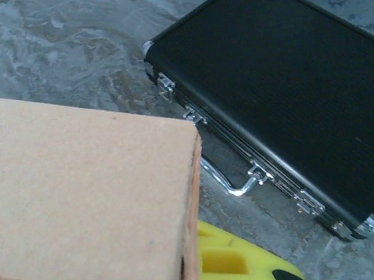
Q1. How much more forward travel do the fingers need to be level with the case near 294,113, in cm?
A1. Looks like 20.8 cm.

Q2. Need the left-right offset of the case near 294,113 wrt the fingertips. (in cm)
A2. Looks like 13.1 cm right.

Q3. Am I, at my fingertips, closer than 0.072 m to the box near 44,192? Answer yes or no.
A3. Yes

